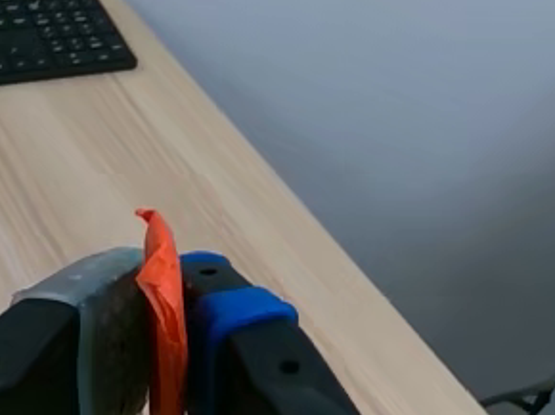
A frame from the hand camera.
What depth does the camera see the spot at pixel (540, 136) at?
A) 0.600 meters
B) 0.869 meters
B
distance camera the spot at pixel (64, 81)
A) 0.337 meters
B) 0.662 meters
B
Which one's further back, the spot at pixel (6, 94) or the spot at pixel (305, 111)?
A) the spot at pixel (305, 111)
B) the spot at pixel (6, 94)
A
